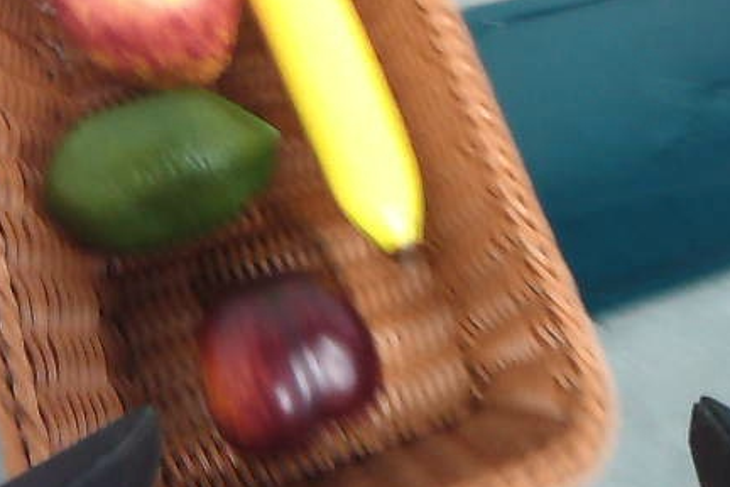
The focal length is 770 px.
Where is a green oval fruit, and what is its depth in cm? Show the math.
Position in the image: (159, 168)
Edge pixels: (47, 201), (278, 138)
Size in pixels = sqrt((278 - 47)^2 + (201 - 138)^2) = 239 px
Actual size: about 8.6 cm
Depth = focal length * actual size / size in pixels = 770 * 8.6 / 239 = 27.7 cm
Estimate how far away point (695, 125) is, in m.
0.39
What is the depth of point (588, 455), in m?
0.27
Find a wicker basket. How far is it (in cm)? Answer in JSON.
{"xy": [551, 323], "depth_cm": 28.4}
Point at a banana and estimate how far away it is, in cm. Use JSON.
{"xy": [310, 21], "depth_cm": 31.1}
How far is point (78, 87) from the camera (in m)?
0.33
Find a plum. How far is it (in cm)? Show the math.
Position in the image: (284, 359)
Edge pixels: (206, 400), (360, 323)
Size in pixels = sqrt((360 - 206)^2 + (400 - 323)^2) = 172 px
Actual size: about 5.7 cm
Depth = focal length * actual size / size in pixels = 770 * 5.7 / 172 = 25.5 cm
